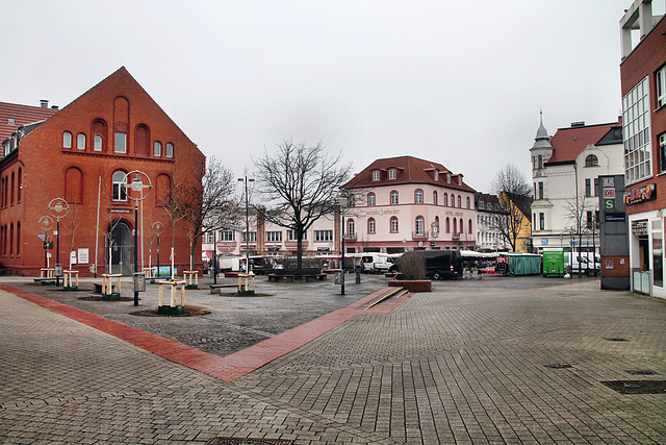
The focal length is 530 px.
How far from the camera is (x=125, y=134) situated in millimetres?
46719

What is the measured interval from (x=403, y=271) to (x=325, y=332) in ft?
61.1

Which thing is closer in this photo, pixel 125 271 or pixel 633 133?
pixel 633 133

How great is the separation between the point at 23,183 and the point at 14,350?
38.5 metres

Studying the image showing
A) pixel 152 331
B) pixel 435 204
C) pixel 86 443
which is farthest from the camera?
pixel 435 204

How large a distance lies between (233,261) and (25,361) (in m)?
59.6

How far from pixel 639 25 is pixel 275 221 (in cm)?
2834

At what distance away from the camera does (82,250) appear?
4406 cm

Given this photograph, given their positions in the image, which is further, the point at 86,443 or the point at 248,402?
the point at 248,402

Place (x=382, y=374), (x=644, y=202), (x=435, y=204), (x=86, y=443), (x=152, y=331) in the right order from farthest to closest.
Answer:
(x=435, y=204) > (x=644, y=202) > (x=152, y=331) > (x=382, y=374) > (x=86, y=443)

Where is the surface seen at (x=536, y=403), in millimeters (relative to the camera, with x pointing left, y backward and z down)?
(-2528, -6641, 2250)

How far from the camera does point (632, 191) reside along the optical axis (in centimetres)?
2338

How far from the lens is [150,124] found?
47.6 m

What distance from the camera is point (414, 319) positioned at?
15.7m

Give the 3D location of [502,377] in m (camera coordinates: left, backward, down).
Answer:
(-2.55, -8.05, 2.33)

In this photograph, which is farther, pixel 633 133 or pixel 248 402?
pixel 633 133

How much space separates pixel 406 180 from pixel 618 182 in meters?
51.6

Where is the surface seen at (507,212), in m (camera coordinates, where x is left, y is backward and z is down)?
(-22.16, -67.94, -1.32)

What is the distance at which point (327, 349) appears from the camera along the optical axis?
35.0 feet

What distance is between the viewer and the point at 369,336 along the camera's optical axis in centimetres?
1251

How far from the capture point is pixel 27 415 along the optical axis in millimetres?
5840

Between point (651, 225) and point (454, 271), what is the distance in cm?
2183

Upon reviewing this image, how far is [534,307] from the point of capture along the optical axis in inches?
715
